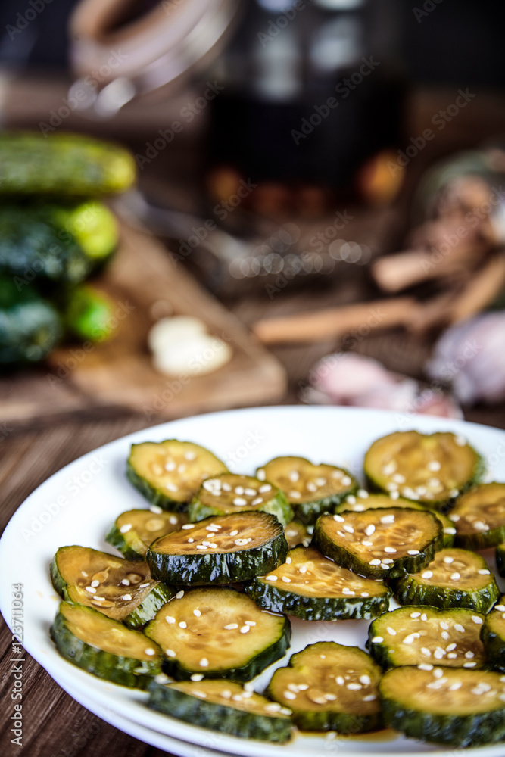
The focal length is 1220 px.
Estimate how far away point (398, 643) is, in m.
0.32
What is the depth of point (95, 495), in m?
0.37
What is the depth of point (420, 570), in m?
0.34
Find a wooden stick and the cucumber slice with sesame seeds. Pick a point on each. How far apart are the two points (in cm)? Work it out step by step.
Wooden stick: at (336, 321), depth ≈ 52.7 cm
Cucumber slice with sesame seeds: at (218, 635), depth ≈ 31.5 cm
Offset across the image ≈ 10.1 cm
Depth offset = 52.7 − 31.5 = 21.2 cm
Total distance = √(offset across the image² + depth offset²) = √(10.1² + 21.2²) = 23.5 cm
